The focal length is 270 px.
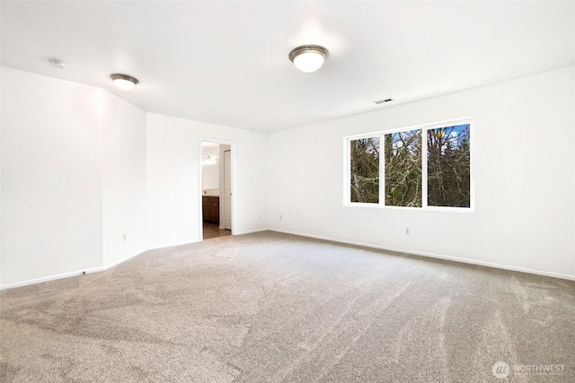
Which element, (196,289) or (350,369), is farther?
(196,289)

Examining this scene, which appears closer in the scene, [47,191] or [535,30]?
[535,30]

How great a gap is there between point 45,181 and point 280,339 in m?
3.33

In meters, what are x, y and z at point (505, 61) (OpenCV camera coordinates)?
(2.39, -1.43, 2.94)

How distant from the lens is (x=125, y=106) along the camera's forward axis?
4137mm

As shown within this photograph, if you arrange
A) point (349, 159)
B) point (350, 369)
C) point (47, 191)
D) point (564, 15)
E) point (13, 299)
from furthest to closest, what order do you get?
1. point (349, 159)
2. point (47, 191)
3. point (13, 299)
4. point (564, 15)
5. point (350, 369)

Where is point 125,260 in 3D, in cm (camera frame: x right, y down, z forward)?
(-246, 105, 407)

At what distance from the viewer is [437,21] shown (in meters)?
2.21

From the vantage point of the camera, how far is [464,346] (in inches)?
74.2

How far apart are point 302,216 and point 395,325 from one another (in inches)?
157

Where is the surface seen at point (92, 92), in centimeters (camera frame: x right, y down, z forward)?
(-257, -130, 353)

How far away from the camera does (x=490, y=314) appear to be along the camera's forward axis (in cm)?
234

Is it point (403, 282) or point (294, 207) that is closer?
point (403, 282)

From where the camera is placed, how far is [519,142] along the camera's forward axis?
135 inches

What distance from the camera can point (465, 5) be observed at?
202 centimetres

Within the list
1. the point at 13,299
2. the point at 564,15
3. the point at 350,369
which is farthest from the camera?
the point at 13,299

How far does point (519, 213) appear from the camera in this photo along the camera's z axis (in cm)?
345

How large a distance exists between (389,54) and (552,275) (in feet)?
10.8

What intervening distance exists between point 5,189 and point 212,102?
273 cm

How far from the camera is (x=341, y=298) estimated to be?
8.87ft

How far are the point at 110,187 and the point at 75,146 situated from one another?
0.67 m

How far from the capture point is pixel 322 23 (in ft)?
7.27

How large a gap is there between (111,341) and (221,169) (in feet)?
18.6
